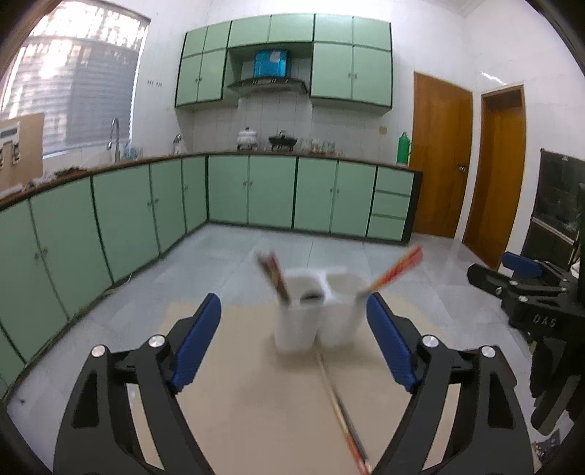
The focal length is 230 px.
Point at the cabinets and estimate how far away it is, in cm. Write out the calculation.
Position in the image: (270, 195)
Edge pixels: (268, 226), (273, 156)
Size in the image = sqrt((273 - 268)^2 + (226 - 156)^2) = 70 px
Actual size ≈ 69.9 cm
Distance from the camera = focal length * actual size / size in the image = 230 * 69.9 / 70 = 229.7 cm
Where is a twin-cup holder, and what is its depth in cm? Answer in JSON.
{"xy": [316, 322], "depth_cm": 31.2}
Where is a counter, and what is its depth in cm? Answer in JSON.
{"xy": [255, 402], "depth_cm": 25.0}
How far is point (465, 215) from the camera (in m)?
2.280
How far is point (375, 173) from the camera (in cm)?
187.9
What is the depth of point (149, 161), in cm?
126.4
